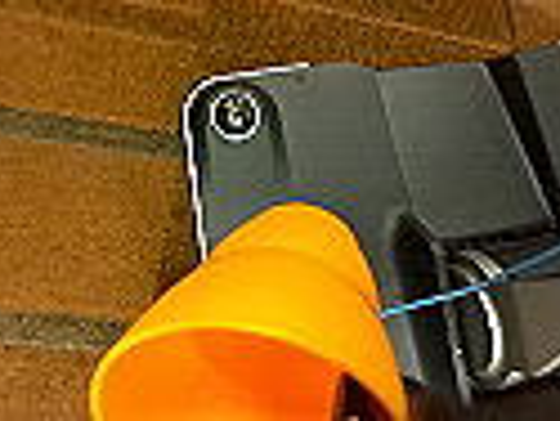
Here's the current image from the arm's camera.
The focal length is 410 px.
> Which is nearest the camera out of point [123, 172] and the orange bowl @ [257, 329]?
That's the orange bowl @ [257, 329].
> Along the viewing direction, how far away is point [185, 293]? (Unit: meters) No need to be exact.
Approximately 0.11 m.
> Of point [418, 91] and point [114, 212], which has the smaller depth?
Closer: point [418, 91]
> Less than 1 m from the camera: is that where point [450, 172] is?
Yes
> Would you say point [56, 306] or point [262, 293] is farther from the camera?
Looks like point [56, 306].
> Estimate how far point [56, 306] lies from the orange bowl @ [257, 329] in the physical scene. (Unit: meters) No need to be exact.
They're about 0.68 m apart.
